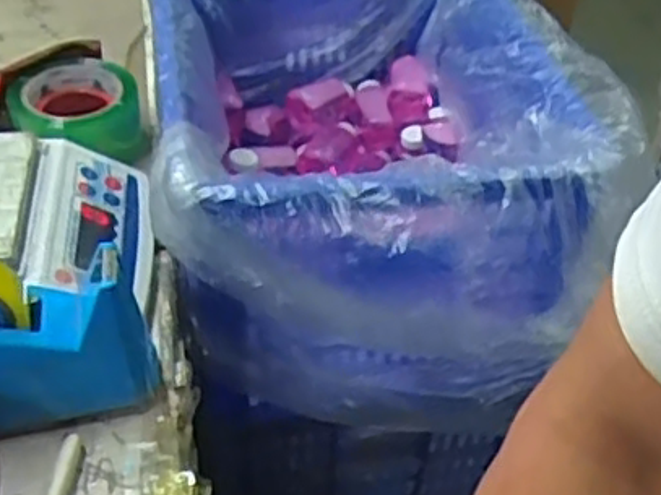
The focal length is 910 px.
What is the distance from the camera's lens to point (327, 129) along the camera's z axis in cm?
107.9

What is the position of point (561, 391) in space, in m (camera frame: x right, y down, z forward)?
(0.082, 0.052, 0.317)

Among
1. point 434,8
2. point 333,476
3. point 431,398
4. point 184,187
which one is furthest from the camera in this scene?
point 434,8

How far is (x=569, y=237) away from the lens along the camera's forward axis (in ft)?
2.402

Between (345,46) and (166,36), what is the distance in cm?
33.7

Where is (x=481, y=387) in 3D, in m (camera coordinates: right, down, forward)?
(0.137, 0.126, 0.809)

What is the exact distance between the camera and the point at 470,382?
2.640 feet

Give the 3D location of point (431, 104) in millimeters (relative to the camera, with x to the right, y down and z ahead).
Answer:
(120, -169, 1075)

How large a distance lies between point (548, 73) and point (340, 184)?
0.260 metres

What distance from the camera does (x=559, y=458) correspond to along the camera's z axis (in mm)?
312

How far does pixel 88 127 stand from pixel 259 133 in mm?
341

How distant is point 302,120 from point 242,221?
18.91 inches

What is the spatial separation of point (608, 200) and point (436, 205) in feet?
0.483

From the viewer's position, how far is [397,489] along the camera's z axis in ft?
3.202

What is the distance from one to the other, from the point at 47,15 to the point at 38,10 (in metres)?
0.016

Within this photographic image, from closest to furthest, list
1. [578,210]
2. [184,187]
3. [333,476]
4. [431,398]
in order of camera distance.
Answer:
[184,187]
[578,210]
[431,398]
[333,476]

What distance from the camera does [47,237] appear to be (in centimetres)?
65.7

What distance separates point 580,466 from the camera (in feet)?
1.016

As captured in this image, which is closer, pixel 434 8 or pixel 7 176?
pixel 7 176

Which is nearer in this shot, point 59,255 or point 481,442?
point 59,255

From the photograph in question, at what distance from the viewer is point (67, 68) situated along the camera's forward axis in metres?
0.831

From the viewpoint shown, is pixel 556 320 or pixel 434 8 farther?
pixel 434 8

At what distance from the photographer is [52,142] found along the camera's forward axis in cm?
74.2
